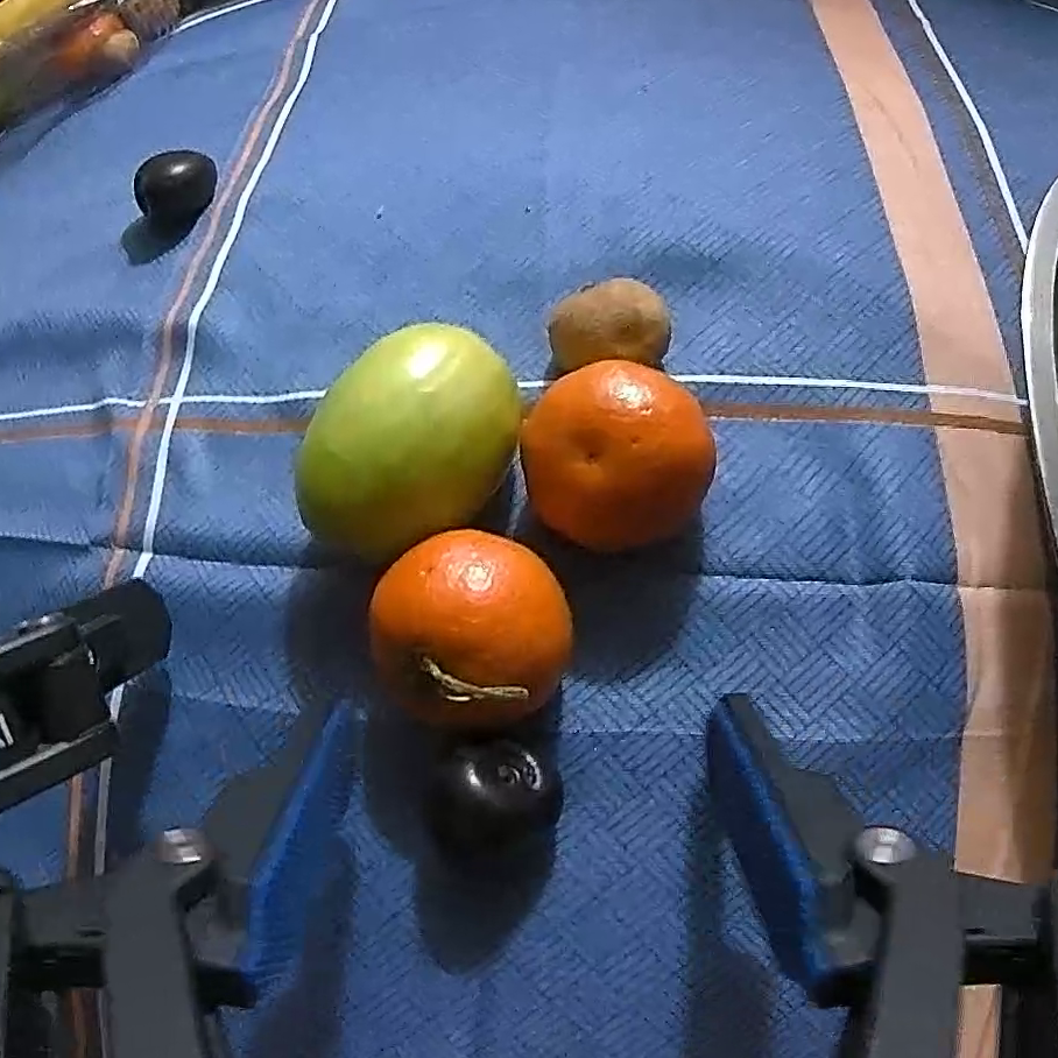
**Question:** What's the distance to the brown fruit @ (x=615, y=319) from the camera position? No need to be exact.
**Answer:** 6 inches.

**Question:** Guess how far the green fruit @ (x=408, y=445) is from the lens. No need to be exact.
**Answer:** 5 inches.

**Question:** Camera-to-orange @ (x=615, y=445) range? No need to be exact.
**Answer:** 5 inches.

